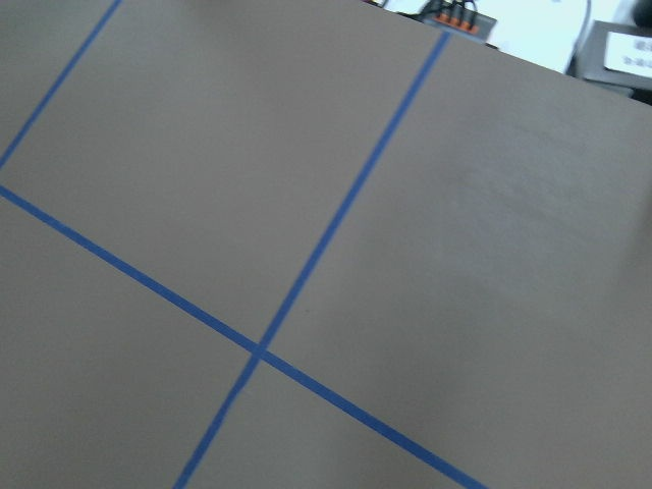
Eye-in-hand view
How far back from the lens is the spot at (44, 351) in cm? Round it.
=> 48 cm
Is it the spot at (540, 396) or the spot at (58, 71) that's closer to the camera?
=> the spot at (540, 396)
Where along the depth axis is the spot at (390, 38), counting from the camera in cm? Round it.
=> 54 cm
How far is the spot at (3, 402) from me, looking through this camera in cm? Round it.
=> 46 cm
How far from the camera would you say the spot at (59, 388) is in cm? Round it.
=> 46 cm
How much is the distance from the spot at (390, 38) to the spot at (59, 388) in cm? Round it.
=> 51 cm
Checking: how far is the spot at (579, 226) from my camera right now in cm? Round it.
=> 44 cm
